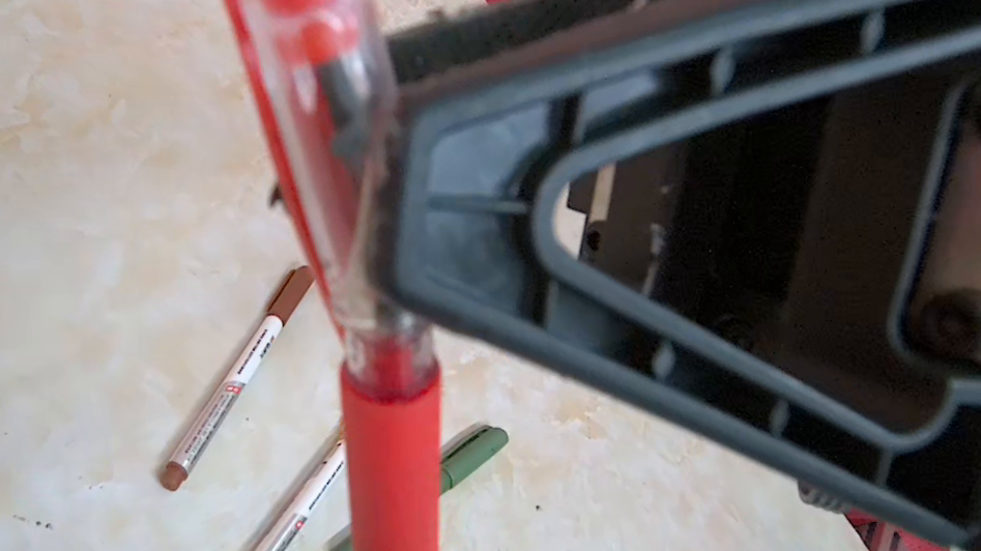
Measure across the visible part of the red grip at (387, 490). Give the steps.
Actual size ≈ 1.1 cm
Endpoints: (349, 490), (439, 491)
Apparent size = √((439 − 349)² + (491 − 490)²) = 90 px
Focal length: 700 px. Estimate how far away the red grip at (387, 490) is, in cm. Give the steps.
Distance = focal length × actual size ÷ apparent size = 700 × 1.1 ÷ 90 = 8.6 cm
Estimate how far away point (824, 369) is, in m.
0.082
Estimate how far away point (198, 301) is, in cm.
36.5
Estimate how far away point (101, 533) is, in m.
0.283
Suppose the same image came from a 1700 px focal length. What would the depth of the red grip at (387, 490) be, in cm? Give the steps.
Distance = focal length × actual size ÷ apparent size = 1700 × 1.1 ÷ 90 = 20.8 cm
